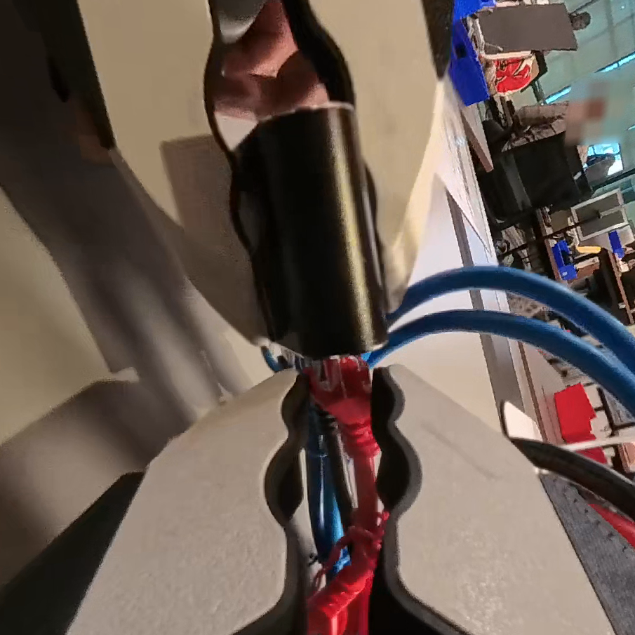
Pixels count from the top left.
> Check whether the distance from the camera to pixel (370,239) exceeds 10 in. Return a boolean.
False
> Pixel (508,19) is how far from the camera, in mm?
Approximately 2893 mm.
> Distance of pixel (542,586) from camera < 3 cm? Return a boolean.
False
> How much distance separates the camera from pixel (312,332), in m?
Approximately 0.126 m.
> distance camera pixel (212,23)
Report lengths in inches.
Approximately 5.3 in.
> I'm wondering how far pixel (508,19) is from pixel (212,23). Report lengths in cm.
Approximately 318.4 cm.
